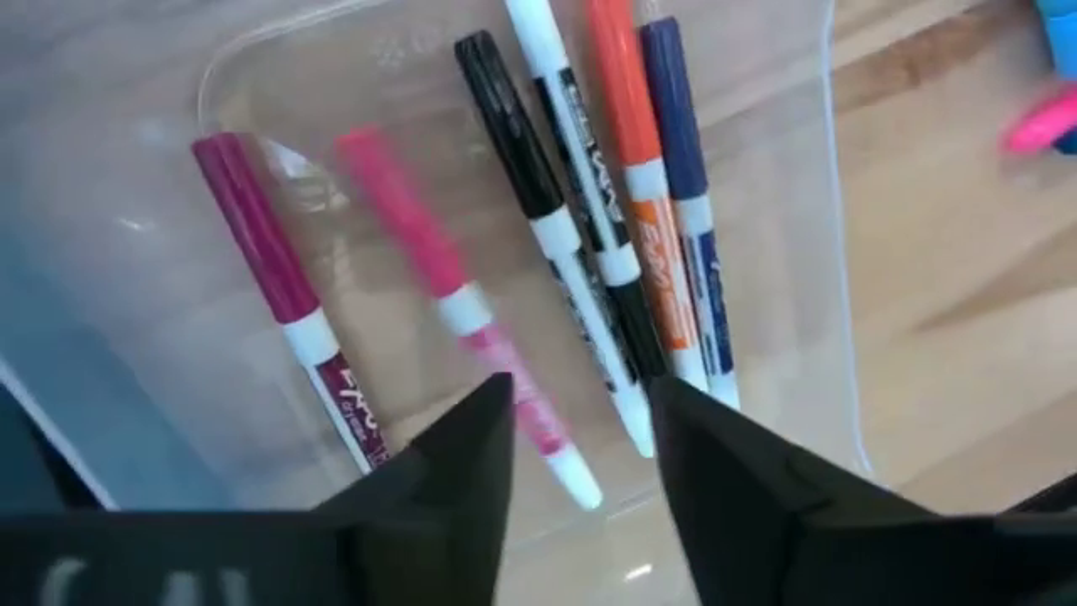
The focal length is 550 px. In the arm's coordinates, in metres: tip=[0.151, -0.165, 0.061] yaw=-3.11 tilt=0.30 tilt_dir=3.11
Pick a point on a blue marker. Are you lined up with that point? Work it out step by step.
Blue marker: pixel (660, 34)
Spot straight below the gripper: (516, 301)
Offset right in the picture ≈ 0.036 m
Offset up in the picture ≈ 0.073 m
Picture right, in the arm's axes = (cos(yaw), sin(yaw)) = (cos(-3.11), sin(-3.11)) = (-1.000, -0.032)
Picture up, in the arm's axes = (-sin(yaw), cos(yaw)) = (0.032, -1.000)
Move = offset right × picture right + offset up × picture up = 0.036 × (-1.000, -0.032) + 0.073 × (0.032, -1.000) = (-0.034, -0.074) m
Target = tip + move = (0.151, -0.165) + (-0.034, -0.074) = (0.117, -0.239) m
Length of the move = √((-0.034)² + (-0.074)²) = 0.081 m
Lined up (within 0.02 m)? 0.081 ≥ 0.02, so no
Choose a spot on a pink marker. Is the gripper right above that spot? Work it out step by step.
Pink marker: pixel (376, 169)
Spot straight below the gripper: (516, 301)
Offset right in the picture ≈ -0.037 m
Offset up in the picture ≈ 0.040 m
Picture right, in the arm's axes = (cos(yaw), sin(yaw)) = (cos(-3.11), sin(-3.11)) = (-1.000, -0.032)
Picture up, in the arm's axes = (-sin(yaw), cos(yaw)) = (0.032, -1.000)
Move = offset right × picture right + offset up × picture up = -0.037 × (-1.000, -0.032) + 0.040 × (0.032, -1.000) = (0.038, -0.039) m
Target = tip + move = (0.151, -0.165) + (0.038, -0.039) = (0.189, -0.204) m
Length of the move = √(0.038² + (-0.039)²) = 0.054 m
Lined up (within 0.02 m)? 0.054 ≥ 0.02, so no
